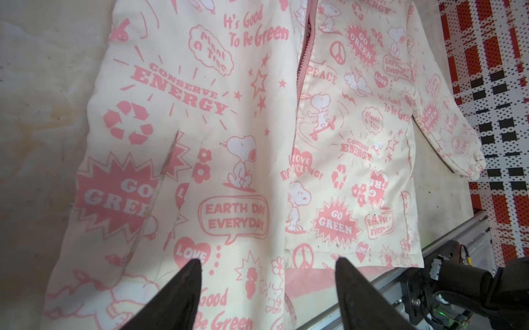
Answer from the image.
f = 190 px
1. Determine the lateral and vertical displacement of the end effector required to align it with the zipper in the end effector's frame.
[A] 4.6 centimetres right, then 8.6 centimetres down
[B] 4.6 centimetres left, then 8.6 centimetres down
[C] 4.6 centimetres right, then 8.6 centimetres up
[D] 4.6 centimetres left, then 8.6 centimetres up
C
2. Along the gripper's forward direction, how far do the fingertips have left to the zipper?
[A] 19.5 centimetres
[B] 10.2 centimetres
A
